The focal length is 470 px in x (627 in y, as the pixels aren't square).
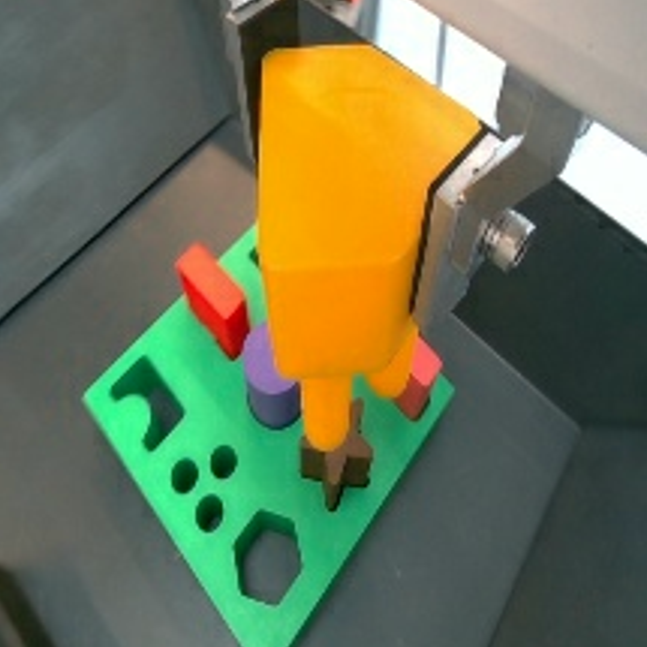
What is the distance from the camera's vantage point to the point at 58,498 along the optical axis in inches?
16.45

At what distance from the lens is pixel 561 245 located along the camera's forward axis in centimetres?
39.4

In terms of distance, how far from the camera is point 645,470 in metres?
0.387

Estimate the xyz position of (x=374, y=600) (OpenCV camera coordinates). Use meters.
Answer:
(0.043, 0.173, 0.396)

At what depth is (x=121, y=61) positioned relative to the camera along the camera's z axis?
1.739ft

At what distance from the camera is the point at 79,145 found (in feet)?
1.674

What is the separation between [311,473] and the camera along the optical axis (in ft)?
1.221

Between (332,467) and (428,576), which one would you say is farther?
(428,576)

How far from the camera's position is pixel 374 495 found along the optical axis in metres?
0.378

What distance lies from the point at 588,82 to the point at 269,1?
0.099 m

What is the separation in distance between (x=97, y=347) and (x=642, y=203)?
517 mm

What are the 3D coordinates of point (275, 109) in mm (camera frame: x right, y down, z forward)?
(-13, -45, 129)

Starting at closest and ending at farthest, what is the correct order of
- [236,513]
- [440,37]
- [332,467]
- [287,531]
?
1. [332,467]
2. [236,513]
3. [287,531]
4. [440,37]

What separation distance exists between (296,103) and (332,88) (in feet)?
0.038

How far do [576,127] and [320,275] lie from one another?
0.185ft

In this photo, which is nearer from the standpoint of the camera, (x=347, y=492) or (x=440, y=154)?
(x=440, y=154)

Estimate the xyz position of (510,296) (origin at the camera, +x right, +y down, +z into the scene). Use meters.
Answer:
(0.180, -0.020, 0.451)

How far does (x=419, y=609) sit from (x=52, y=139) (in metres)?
0.504

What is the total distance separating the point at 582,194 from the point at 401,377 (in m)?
0.270

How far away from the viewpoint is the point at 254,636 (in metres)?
0.338

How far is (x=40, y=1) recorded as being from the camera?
1.586 feet

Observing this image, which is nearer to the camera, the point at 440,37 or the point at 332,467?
the point at 332,467

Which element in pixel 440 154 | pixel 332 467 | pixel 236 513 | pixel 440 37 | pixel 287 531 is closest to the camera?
pixel 440 154
